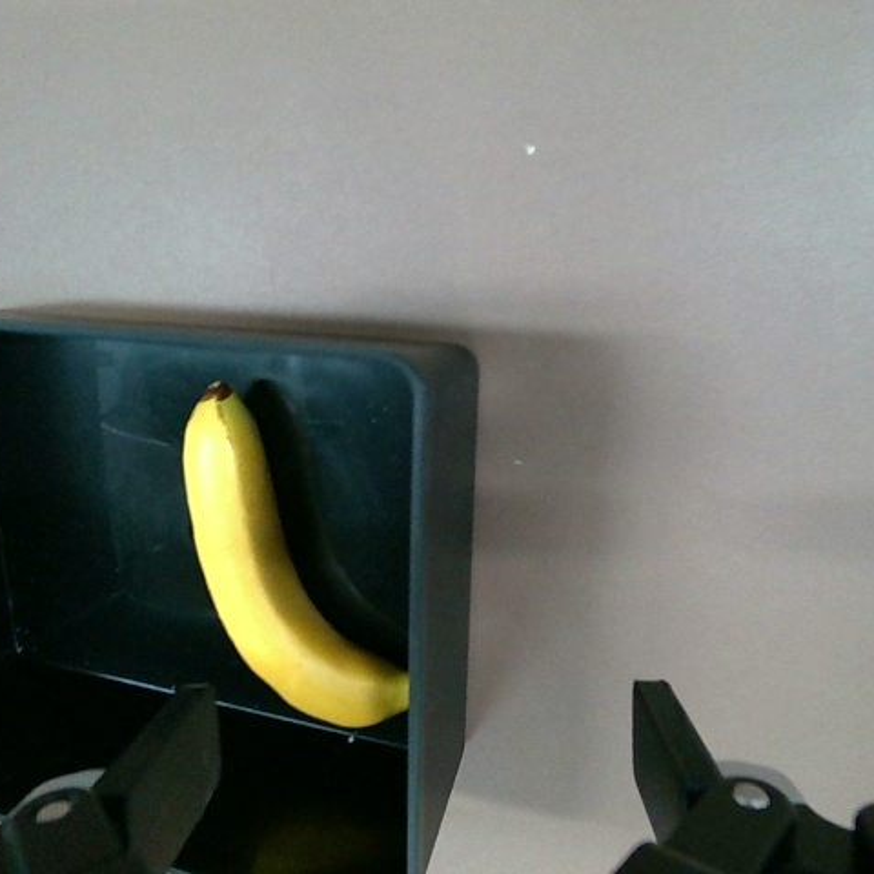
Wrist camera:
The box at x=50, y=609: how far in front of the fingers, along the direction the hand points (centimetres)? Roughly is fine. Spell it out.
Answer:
Twenty-six centimetres.
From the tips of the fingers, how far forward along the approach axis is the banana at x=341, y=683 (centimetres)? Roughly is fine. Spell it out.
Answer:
Seventeen centimetres.
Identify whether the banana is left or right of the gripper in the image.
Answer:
Left.
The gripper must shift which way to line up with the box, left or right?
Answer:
Left.
